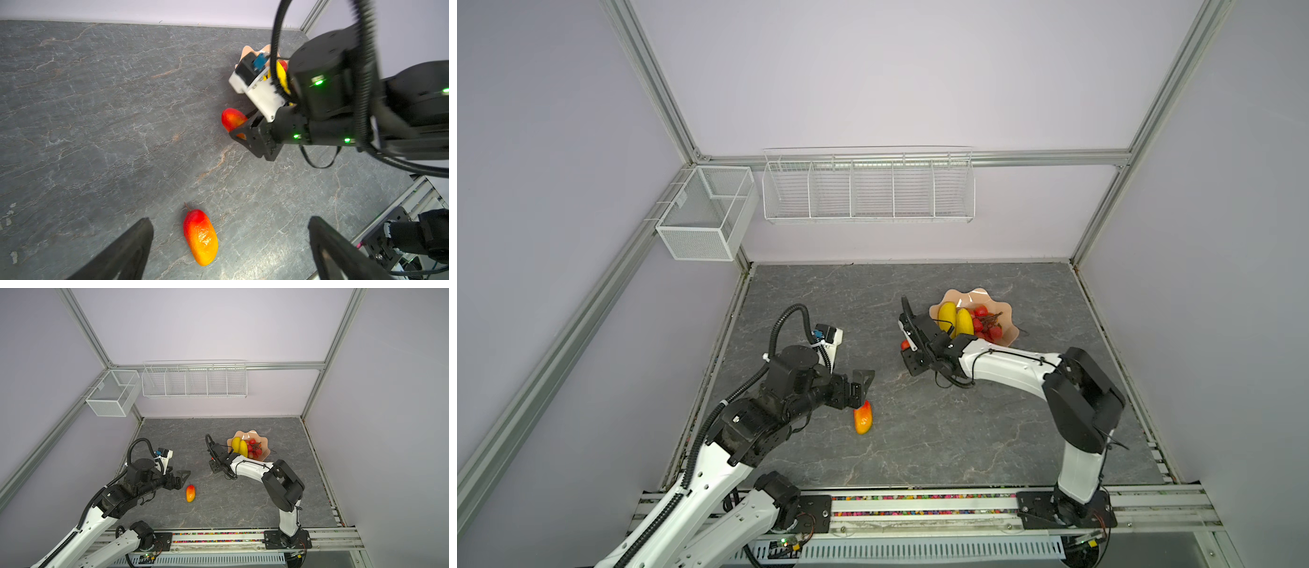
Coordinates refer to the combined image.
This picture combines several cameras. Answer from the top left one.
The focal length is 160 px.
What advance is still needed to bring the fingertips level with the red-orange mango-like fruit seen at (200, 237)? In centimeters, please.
Roughly 9.7 cm
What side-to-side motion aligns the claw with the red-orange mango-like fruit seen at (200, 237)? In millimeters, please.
Left 39 mm
